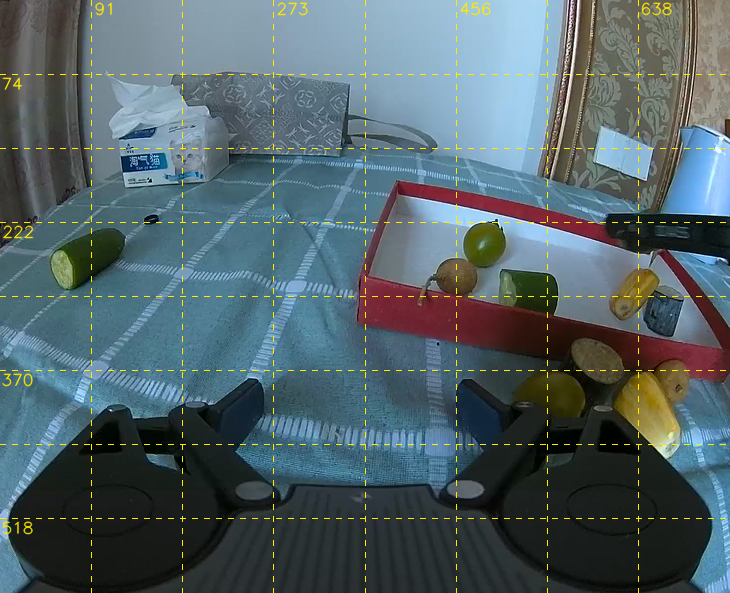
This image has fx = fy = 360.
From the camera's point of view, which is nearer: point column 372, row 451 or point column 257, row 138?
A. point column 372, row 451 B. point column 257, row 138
A.
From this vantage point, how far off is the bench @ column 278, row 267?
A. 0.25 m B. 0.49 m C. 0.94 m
A.
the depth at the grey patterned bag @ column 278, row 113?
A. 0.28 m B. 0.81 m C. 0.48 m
C.
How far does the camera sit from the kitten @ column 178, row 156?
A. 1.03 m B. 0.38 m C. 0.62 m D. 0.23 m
B.
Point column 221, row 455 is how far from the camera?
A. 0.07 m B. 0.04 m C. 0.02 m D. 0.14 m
A.
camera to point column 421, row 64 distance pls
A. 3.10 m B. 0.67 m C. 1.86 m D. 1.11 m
B.
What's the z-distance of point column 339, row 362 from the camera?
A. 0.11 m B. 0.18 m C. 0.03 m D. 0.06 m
B.
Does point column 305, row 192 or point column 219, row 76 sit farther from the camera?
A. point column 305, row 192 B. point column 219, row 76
B.
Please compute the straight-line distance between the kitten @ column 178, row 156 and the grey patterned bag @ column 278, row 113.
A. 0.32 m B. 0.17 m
B.
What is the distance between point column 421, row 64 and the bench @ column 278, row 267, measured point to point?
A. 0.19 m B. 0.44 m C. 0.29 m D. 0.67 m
D.
